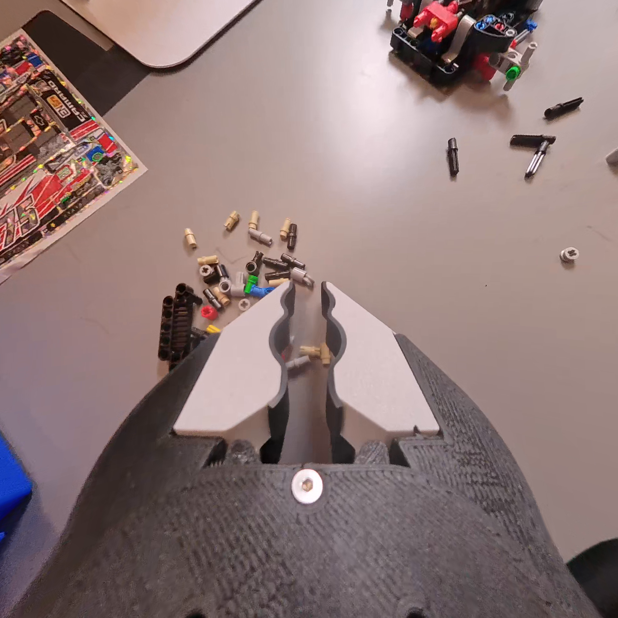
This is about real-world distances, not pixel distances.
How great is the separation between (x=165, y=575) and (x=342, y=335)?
0.237 feet

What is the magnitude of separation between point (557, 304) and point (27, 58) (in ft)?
1.45

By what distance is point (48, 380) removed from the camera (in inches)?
6.43

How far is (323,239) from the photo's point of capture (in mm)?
168

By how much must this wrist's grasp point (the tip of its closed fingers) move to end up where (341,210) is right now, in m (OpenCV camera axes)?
(0.022, -0.051, 0.019)

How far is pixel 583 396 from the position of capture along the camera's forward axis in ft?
0.45

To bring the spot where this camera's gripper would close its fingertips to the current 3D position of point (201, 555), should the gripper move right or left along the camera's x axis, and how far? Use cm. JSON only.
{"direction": "left", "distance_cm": 1.7}

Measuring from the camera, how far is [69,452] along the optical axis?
15.4 centimetres

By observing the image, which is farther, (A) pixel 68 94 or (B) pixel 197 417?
(A) pixel 68 94

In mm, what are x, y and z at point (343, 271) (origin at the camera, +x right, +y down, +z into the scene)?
(22, -23, 163)

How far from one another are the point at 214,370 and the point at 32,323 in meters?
0.18

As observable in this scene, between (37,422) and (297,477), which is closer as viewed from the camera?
(297,477)

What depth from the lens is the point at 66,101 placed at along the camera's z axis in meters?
0.21

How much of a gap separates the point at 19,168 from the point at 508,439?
1.235ft

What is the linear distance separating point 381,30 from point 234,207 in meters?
0.18

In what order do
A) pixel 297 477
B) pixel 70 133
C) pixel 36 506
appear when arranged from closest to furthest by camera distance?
pixel 297 477 < pixel 36 506 < pixel 70 133

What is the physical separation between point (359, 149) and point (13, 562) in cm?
32.2

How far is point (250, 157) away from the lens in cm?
18.5

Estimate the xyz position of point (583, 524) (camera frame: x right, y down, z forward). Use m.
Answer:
(0.134, 0.105, 0.127)

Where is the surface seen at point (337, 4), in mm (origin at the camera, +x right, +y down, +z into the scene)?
(23, -242, 206)

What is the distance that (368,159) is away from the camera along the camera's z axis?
177 millimetres

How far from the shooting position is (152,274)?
17.3 cm

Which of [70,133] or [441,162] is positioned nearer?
[441,162]

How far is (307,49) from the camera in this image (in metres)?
0.20

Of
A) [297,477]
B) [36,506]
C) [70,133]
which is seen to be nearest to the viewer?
[297,477]

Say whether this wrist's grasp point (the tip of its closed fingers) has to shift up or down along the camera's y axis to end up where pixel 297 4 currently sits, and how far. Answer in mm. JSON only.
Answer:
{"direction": "up", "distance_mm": 232}

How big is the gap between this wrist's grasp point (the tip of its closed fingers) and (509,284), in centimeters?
11.8
